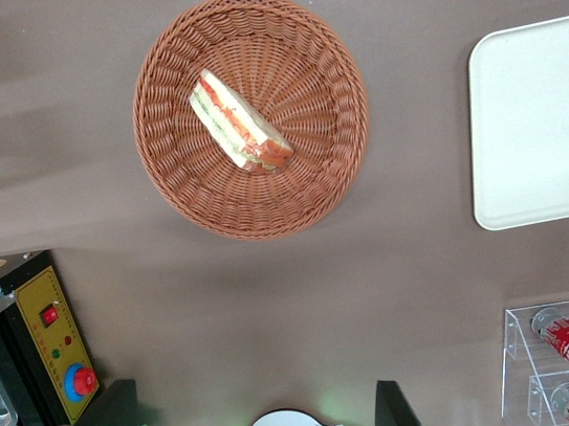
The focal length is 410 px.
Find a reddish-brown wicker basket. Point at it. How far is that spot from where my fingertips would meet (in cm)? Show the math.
Where the fingertips would meet: pixel (259, 386), depth ≈ 16.3 cm
Reddish-brown wicker basket: pixel (271, 49), depth ≈ 51.0 cm
Forward = object depth - fingertip depth = 51.0 - 16.3 = 34.7 cm
Right of the fingertips ≈ -1.1 cm
Down from the fingertips ≈ -31.3 cm
Distance = sqrt(forward^2 + right^2 + down^2) = sqrt(34.7^2 + (-1.1)^2 + (-31.3)^2) = 46.7 cm
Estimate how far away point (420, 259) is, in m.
0.626
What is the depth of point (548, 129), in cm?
55.4
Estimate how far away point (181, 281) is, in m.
0.641
